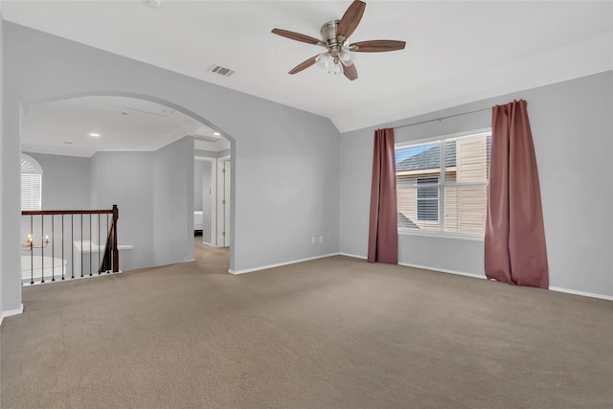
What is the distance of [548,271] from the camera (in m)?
3.53

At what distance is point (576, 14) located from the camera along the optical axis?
2.60 meters

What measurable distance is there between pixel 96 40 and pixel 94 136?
4.74 m

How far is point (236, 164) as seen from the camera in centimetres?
429

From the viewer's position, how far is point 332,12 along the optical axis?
2520mm

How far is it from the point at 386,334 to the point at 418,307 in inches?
31.1

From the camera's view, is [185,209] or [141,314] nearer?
[141,314]

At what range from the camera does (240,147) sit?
4324 mm

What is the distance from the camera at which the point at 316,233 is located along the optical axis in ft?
18.0

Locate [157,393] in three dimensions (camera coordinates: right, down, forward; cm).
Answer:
(-87, 111, 161)

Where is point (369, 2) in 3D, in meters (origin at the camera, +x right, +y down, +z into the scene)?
(0.55, -1.77, 2.39)

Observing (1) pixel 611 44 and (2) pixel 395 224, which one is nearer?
(1) pixel 611 44

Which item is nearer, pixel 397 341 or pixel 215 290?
pixel 397 341

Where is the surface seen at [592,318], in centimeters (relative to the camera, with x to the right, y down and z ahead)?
(278, 111, 266)

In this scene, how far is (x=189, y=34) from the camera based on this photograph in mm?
2867

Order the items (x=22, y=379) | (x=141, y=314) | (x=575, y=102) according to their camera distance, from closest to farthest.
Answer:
1. (x=22, y=379)
2. (x=141, y=314)
3. (x=575, y=102)

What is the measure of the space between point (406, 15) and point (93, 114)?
18.1 ft

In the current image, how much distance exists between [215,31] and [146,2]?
647 mm

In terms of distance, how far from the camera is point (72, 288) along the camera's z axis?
3.45m

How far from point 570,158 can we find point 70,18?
225 inches

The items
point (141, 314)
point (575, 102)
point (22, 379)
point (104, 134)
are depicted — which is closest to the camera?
point (22, 379)

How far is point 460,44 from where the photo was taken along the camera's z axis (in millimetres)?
3078

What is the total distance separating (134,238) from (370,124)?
679 cm
